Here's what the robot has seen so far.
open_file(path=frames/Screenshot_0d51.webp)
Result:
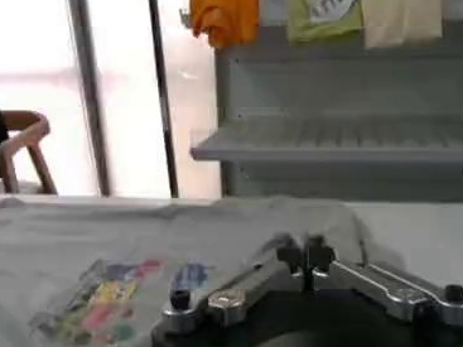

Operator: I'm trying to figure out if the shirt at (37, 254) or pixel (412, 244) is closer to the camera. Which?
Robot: pixel (412, 244)
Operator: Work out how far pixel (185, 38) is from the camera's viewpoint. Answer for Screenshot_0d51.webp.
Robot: 173 cm
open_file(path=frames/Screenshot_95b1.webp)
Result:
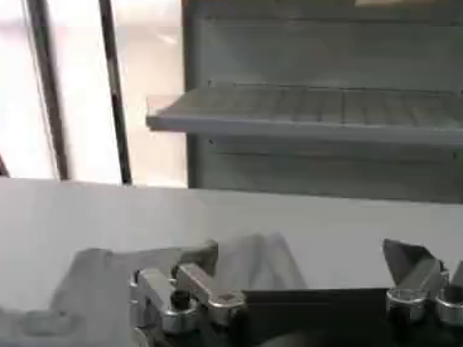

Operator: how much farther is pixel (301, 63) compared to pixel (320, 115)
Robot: 27 cm
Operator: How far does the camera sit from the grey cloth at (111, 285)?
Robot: 33 cm
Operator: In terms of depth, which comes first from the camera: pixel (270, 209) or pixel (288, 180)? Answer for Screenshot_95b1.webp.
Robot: pixel (270, 209)
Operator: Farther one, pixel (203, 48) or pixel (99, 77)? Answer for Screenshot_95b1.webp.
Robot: pixel (99, 77)
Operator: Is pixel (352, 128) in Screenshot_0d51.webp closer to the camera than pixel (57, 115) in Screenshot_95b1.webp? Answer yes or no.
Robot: yes
